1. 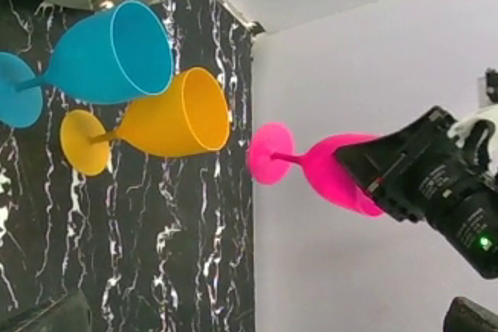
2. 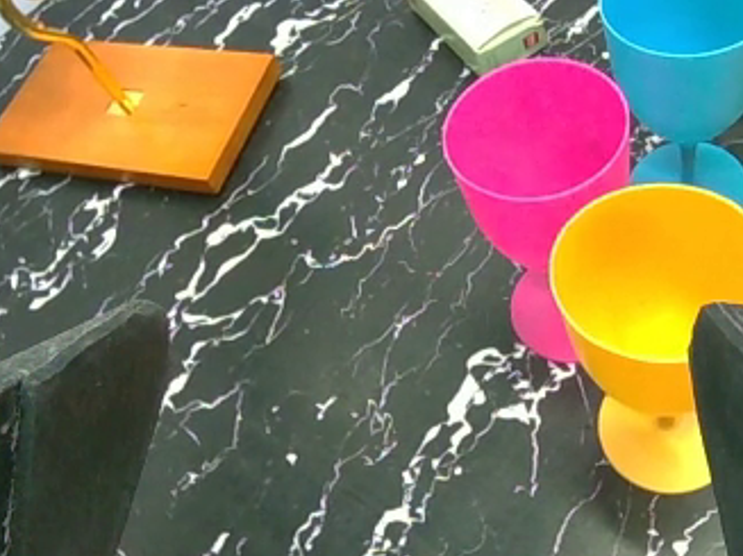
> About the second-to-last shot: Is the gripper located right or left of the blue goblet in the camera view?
right
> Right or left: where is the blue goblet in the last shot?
right
